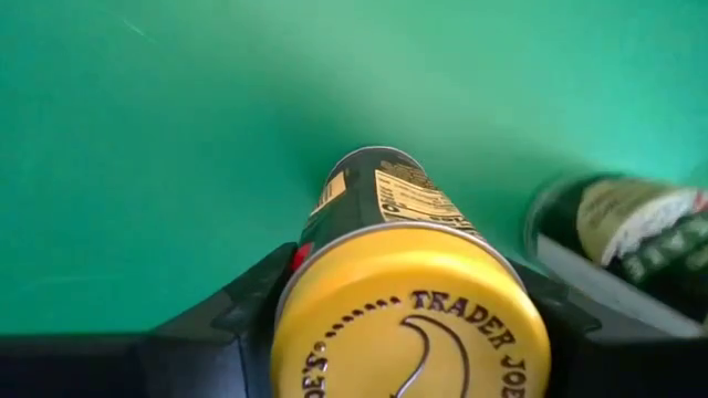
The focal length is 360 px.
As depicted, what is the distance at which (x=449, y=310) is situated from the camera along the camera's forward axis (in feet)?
0.20

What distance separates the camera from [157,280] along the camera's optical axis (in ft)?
0.56

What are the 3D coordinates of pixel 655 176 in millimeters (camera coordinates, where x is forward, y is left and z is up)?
(178, -152, 11)

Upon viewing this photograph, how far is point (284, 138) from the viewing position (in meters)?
0.16

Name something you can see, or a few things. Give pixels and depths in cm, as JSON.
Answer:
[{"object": "dark-labelled jar", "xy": [620, 237], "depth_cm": 13.5}, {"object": "dark label", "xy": [360, 202], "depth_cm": 8.3}]

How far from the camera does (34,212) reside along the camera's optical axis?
161 millimetres

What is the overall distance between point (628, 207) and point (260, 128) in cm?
15.4

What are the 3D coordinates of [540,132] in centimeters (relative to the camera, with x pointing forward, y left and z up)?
(16.8, -8.9, 3.1)

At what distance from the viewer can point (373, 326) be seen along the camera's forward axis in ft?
0.20

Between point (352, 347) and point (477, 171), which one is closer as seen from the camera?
point (352, 347)

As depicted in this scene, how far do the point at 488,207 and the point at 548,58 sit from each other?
2.86 inches

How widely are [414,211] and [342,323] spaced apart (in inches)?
1.08

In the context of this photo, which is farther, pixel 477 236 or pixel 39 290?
pixel 39 290

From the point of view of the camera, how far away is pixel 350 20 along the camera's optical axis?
0.496 ft

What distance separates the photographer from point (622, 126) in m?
0.17

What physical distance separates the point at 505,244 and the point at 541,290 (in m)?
0.11

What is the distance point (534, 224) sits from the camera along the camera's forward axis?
0.570ft
